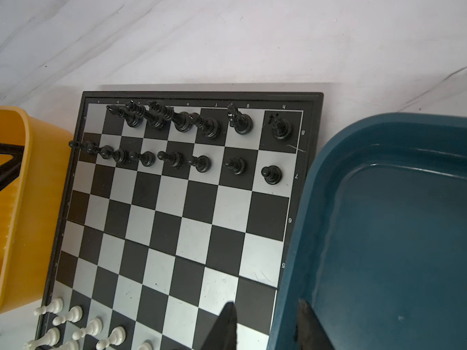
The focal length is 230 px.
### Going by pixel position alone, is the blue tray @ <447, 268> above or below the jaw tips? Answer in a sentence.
The blue tray @ <447, 268> appears above the jaw tips in the frame.

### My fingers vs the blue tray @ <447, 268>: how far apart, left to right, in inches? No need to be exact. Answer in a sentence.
The lateral move that lines the hand up with the blue tray @ <447, 268> is 5 in to the right.

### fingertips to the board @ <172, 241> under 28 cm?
yes

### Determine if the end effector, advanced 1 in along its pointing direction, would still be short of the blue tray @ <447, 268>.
yes

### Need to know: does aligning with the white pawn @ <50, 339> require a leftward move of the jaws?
yes

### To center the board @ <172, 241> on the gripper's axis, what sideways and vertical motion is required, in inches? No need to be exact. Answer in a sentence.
The in-plane displacement from the gripper axis to the board @ <172, 241> amounts to 4 in to the left and 3 in down.

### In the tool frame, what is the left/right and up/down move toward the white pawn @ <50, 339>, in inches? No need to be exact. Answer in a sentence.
To center the white pawn @ <50, 339> on the tool axis, the gripper moves 10 in to the left and 7 in down.

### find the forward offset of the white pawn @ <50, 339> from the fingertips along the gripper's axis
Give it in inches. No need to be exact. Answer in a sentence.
Ignoring sideways offset, the white pawn @ <50, 339> is ahead of the fingertips along the gripper's pointing direction by 4 in.

